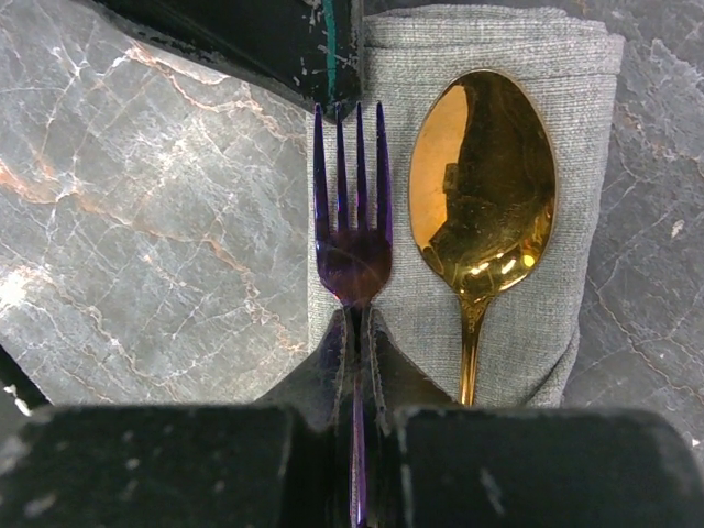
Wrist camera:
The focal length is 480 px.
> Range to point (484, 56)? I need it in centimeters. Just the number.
13.4
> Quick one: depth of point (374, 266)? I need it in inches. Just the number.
5.6
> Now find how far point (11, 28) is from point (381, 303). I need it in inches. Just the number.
6.0
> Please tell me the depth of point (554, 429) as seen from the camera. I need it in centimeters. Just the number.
3.3
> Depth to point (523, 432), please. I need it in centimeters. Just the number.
3.3
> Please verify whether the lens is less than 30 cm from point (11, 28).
Yes.
